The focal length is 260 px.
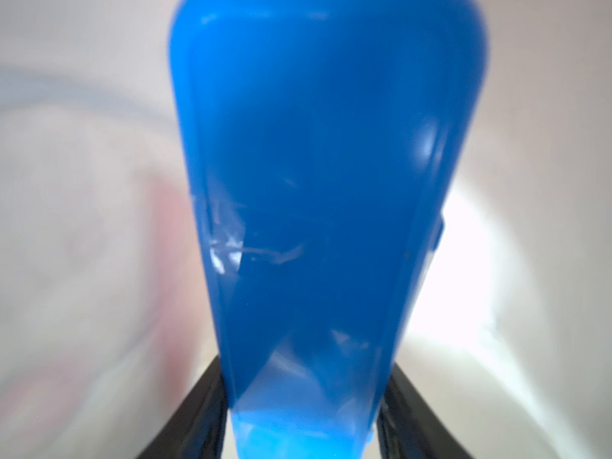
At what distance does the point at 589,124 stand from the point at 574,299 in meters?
0.080

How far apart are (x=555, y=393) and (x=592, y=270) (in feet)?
0.231

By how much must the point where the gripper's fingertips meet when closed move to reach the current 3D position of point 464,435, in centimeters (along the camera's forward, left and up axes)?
(9.4, -11.6, -8.6)

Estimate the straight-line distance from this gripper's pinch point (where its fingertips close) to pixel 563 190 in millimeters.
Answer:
152

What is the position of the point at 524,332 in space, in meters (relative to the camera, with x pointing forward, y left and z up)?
(0.155, -0.125, -0.055)

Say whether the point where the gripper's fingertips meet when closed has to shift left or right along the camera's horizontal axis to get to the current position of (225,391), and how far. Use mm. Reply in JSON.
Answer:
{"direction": "left", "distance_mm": 23}

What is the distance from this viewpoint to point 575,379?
5.82 inches

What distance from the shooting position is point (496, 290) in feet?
0.518

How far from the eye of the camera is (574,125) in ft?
0.413

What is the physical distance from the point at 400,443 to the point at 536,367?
0.439 feet

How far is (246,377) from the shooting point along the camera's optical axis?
0.274ft

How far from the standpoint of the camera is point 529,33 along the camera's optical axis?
126mm

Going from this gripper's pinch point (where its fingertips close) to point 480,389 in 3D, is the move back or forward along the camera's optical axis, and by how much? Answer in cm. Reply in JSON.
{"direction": "forward", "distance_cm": 8.1}

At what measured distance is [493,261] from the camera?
0.155m

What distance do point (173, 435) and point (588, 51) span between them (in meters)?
0.204

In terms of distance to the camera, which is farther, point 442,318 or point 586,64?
point 442,318

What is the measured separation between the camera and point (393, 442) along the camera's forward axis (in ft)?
0.264

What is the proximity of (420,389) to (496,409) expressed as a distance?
0.148 feet

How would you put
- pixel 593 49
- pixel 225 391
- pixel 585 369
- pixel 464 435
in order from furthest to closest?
pixel 464 435 > pixel 585 369 > pixel 593 49 > pixel 225 391

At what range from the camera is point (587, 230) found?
0.132 meters

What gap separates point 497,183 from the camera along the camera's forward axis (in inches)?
5.75

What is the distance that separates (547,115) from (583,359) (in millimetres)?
120

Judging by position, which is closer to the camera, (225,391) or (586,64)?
(225,391)

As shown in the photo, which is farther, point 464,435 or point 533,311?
point 464,435

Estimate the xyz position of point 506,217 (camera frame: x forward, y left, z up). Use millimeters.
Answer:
(147, -109, 6)

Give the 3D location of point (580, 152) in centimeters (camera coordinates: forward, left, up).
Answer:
(12.7, -12.8, 3.4)

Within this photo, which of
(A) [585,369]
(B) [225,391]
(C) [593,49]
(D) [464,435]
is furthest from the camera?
(D) [464,435]
